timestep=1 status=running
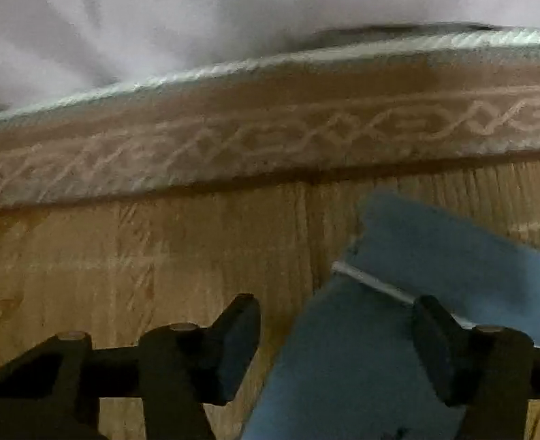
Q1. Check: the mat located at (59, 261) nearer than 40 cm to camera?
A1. yes

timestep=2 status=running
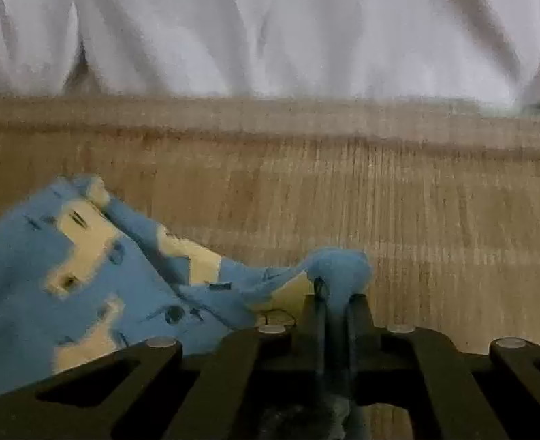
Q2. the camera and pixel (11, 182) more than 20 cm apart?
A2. yes

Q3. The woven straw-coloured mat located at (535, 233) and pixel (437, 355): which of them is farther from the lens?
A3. woven straw-coloured mat located at (535, 233)

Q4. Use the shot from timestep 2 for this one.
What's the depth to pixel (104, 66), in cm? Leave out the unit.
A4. 39.9

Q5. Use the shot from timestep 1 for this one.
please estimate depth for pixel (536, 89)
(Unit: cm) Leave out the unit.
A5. 17.2

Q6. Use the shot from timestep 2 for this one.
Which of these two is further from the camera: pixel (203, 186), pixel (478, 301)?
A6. pixel (203, 186)

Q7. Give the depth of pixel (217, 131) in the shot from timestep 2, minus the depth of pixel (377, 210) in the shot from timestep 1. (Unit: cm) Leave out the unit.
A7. 17.8

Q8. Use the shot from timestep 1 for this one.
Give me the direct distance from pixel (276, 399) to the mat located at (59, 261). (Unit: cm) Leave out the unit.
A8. 10.6

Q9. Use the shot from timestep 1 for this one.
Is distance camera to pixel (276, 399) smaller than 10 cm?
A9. no

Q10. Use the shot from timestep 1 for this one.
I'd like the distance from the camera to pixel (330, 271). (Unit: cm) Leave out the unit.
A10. 17.3

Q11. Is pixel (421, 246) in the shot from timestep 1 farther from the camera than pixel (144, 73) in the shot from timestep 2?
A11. no

